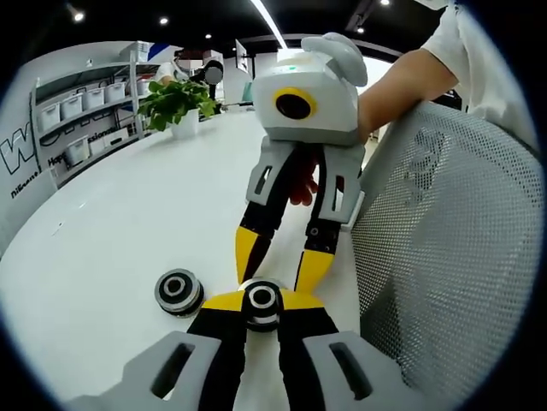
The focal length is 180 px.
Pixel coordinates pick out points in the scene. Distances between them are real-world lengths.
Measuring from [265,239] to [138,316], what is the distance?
142 mm

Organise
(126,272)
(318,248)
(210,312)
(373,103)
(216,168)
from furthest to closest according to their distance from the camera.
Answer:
(216,168), (373,103), (126,272), (318,248), (210,312)

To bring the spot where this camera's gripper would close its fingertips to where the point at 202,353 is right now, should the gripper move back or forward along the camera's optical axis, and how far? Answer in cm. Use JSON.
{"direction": "back", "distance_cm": 6.9}

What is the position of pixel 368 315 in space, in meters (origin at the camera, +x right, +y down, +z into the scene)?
(0.092, 0.100, 0.130)

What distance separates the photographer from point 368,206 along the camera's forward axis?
0.221 metres

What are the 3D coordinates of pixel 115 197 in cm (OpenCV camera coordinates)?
(-34.5, -2.6, 29.4)

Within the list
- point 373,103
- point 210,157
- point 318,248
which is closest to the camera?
point 318,248

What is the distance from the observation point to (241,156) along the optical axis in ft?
1.439

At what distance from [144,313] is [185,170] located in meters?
0.329

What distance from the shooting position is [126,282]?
139 millimetres

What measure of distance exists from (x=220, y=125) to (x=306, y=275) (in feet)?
3.341

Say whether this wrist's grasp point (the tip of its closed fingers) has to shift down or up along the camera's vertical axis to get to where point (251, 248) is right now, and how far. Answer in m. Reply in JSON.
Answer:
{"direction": "up", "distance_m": 0.028}

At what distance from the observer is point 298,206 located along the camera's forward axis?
0.252 meters

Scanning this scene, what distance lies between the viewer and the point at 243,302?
9.6 centimetres

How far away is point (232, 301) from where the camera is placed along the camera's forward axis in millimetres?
92

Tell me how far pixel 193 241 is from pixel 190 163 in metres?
0.294

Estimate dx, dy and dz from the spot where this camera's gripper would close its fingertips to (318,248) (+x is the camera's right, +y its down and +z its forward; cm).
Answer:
(3.0, -3.1, 0.5)

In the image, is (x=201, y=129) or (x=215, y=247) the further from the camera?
(x=201, y=129)

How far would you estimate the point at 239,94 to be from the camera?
476.2 cm

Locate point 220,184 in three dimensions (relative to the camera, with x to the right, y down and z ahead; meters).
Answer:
(-0.088, -0.044, 0.313)

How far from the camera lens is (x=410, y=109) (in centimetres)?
16.2

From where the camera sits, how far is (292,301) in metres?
0.092

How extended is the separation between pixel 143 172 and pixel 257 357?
494 millimetres

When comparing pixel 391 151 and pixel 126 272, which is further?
pixel 391 151

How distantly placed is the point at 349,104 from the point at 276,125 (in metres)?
0.056

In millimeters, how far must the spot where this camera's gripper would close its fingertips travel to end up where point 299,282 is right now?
19

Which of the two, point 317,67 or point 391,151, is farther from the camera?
point 391,151
